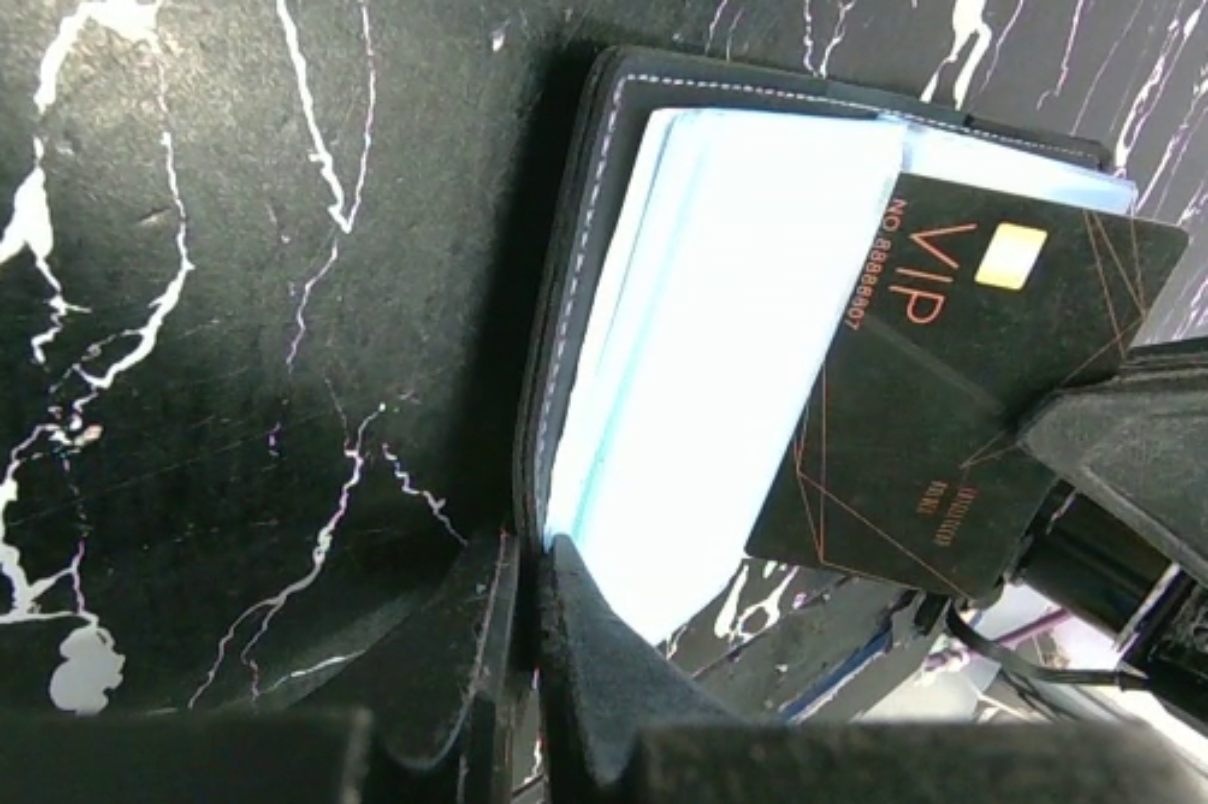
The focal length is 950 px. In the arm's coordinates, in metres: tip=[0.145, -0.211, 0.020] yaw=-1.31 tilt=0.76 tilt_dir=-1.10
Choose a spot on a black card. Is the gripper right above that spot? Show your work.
Black card: pixel (966, 398)
Where the gripper would land: (496, 521)
Offset right in the image ≈ 0.086 m
Offset up in the image ≈ 0.000 m
Image right, in the arm's axes = (cos(yaw), sin(yaw)) = (cos(-1.31), sin(-1.31)) = (0.258, -0.966)
Image up, in the arm's axes = (-sin(yaw), cos(yaw)) = (0.966, 0.258)
Move = offset right * image right + offset up * image up = 0.086 * (0.258, -0.966) + 0.000 * (0.966, 0.258) = (0.022, -0.083) m
Target = tip + move = (0.145, -0.211) + (0.022, -0.083) = (0.167, -0.294) m
Distance to move = sqrt(0.022^2 + (-0.083)^2) = 0.086 m
Lined up (within 0.02 m)? 0.086 >= 0.02, so no
